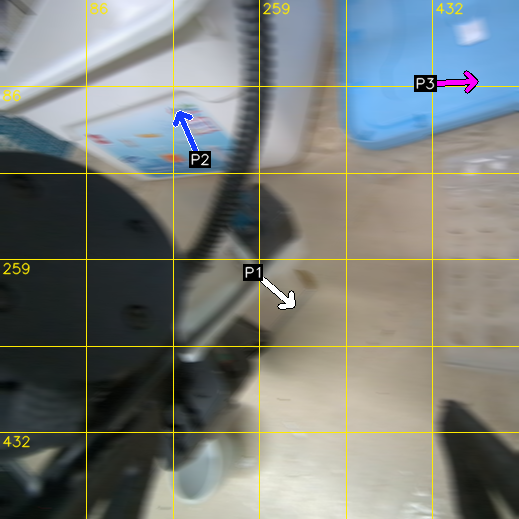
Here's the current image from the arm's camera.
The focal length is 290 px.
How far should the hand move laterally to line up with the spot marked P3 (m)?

0.15 m right.

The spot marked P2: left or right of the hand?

Left.

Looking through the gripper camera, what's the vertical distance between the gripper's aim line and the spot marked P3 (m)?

0.10 m up.

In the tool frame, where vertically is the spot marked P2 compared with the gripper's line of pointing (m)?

0.08 m up.

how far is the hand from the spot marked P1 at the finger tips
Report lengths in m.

0.17 m.

